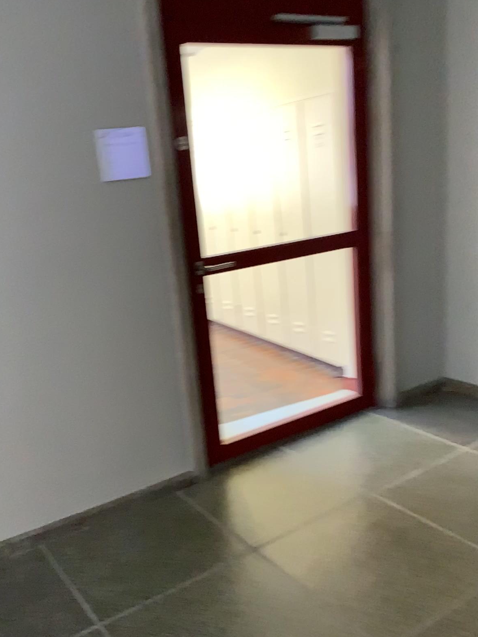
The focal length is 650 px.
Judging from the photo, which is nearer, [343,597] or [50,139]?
[343,597]

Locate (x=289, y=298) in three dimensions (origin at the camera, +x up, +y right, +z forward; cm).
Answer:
(15, 38, 494)

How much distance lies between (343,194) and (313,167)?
754mm

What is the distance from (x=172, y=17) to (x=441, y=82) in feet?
5.33

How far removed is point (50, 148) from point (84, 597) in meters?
1.75

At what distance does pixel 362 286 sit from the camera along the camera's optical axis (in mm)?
3924

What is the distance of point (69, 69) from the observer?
262 centimetres

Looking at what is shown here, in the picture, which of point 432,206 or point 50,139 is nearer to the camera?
point 50,139

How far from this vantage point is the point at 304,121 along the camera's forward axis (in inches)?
174

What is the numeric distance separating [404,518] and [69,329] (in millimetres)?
1644

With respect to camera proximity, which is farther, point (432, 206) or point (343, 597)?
point (432, 206)

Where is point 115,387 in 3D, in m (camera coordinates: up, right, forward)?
(-0.31, -0.56, 2.93)

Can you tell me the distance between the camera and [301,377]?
14.5 ft

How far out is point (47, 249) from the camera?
8.76 ft

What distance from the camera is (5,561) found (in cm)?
265

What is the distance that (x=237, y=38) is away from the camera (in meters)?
3.00

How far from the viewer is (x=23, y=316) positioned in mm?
2659

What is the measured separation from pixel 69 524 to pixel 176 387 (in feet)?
2.57

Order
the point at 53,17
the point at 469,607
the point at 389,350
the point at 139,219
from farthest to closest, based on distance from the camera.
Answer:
the point at 389,350 > the point at 139,219 > the point at 53,17 > the point at 469,607

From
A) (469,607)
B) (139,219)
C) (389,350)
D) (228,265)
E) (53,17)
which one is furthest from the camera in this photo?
(389,350)

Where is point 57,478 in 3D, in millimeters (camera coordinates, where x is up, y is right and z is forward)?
(-709, -805, 2842)

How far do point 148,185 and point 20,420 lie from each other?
3.78 ft

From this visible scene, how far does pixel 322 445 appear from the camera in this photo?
3.52 metres
